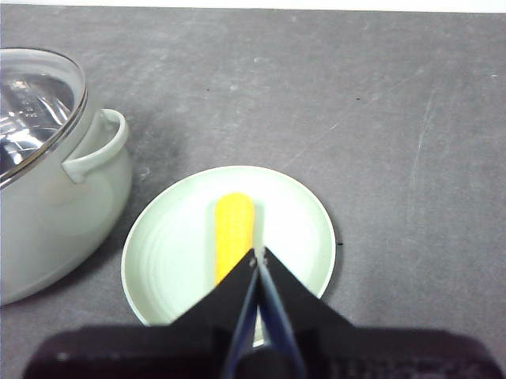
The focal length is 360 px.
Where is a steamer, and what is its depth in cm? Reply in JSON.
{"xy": [47, 189], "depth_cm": 28.2}
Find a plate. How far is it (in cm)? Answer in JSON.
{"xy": [183, 253], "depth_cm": 36.0}
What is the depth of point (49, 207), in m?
0.29
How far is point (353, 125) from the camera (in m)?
0.47
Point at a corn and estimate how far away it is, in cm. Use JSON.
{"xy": [232, 232], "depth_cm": 33.0}
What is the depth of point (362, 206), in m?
0.39
